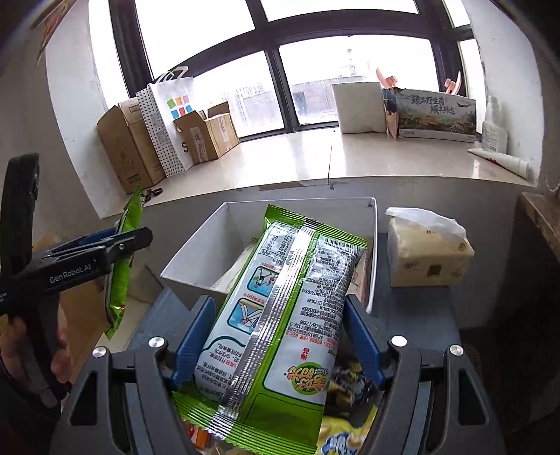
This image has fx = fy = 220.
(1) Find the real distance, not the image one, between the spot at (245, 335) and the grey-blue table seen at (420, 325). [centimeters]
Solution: It comes to 27.9 cm.
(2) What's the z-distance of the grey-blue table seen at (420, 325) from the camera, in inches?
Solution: 9.6 in or so.
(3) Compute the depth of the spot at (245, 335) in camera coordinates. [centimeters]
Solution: About 9.4 cm from the camera.
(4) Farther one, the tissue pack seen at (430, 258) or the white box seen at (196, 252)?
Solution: Farther: the white box
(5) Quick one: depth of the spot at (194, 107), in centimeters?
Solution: It's about 78.5 cm away.
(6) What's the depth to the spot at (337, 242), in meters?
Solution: Approximately 0.135 m.
